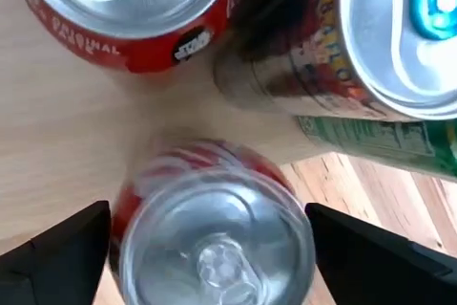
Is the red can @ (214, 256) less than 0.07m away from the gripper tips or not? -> Yes
